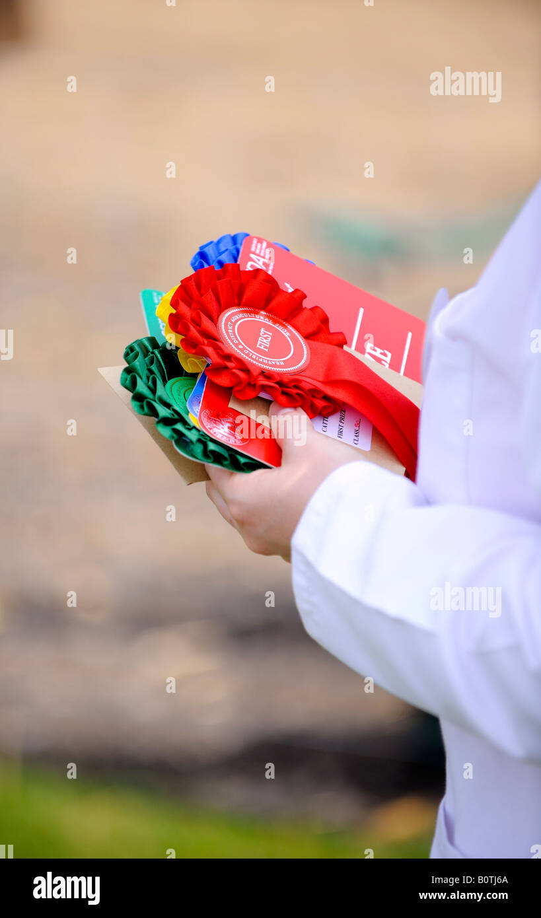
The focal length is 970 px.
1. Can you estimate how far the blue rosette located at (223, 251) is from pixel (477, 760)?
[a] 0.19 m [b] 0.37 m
[b] 0.37 m
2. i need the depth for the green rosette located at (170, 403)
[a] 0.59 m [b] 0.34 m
[a] 0.59 m
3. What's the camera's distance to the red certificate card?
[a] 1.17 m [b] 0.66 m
[b] 0.66 m
